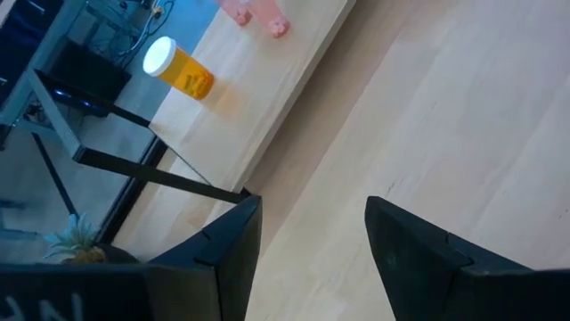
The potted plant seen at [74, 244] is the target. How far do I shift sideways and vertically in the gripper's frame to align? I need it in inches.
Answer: 10.3 to the left and 5.8 down
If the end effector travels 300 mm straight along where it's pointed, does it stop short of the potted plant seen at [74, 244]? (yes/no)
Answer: no
